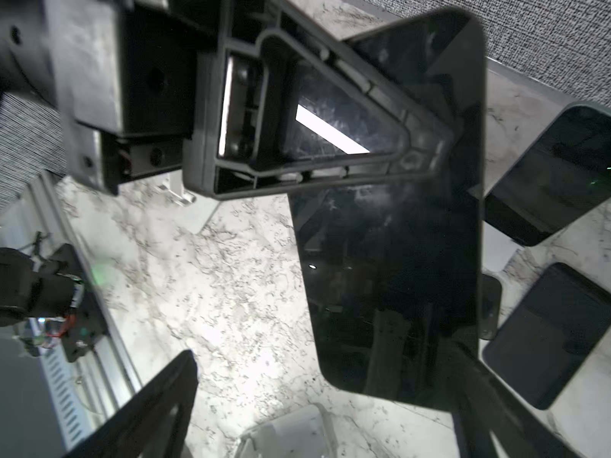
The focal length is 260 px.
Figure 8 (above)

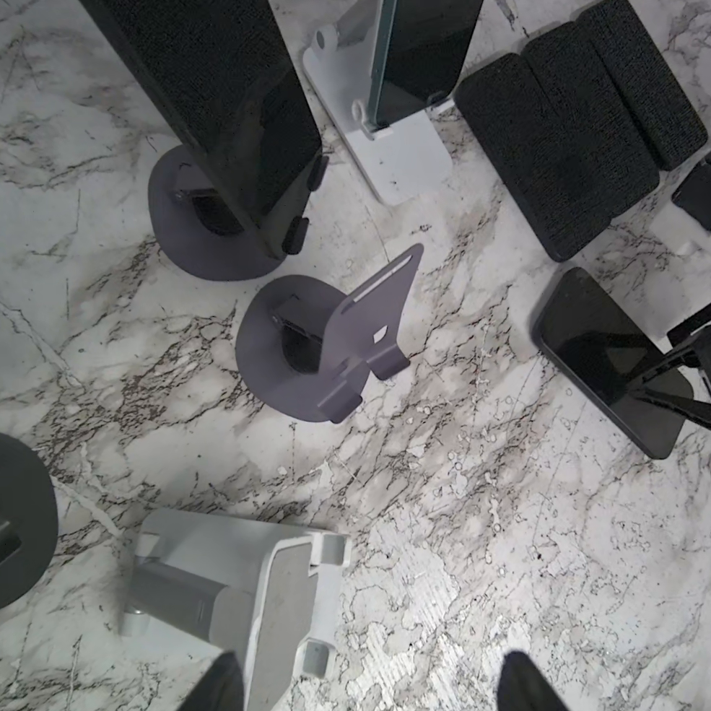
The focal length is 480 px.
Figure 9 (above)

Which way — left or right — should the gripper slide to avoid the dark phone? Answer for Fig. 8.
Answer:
Left
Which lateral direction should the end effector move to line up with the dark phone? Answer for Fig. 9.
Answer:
Left
